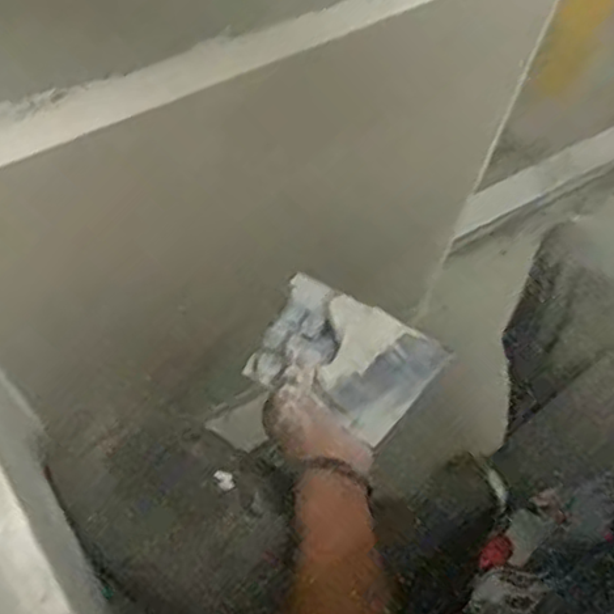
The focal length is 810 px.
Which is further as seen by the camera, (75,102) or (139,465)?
(139,465)

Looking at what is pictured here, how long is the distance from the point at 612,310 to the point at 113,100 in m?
0.45

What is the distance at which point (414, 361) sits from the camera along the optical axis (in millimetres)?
623

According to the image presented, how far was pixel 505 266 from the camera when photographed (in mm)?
1197

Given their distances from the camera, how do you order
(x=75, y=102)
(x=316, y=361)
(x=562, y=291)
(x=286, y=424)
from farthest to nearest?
1. (x=562, y=291)
2. (x=316, y=361)
3. (x=286, y=424)
4. (x=75, y=102)

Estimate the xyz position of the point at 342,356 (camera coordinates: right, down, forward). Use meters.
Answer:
(0.027, 0.038, 0.625)

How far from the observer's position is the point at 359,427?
60.0cm

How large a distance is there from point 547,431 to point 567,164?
67.6cm

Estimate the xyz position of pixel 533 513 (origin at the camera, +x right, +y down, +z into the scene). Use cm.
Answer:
(15.9, 14.5, 56.9)

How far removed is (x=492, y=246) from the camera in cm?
119.6

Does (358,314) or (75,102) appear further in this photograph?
(358,314)

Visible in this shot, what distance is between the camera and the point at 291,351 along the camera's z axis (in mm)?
632

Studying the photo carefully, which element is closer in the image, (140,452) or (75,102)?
(75,102)

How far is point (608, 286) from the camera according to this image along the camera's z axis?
721 mm

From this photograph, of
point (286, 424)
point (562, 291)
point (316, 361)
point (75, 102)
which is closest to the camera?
point (75, 102)

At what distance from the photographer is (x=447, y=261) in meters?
1.15

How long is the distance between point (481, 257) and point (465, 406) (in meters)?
0.24

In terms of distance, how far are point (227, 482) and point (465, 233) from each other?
2.280ft

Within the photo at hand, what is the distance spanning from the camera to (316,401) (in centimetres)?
58.2

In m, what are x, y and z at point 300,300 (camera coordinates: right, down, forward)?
(-0.005, -0.005, 0.660)

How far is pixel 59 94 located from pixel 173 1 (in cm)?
8.7

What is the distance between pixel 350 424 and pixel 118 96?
0.920 feet

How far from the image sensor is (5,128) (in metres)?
0.48
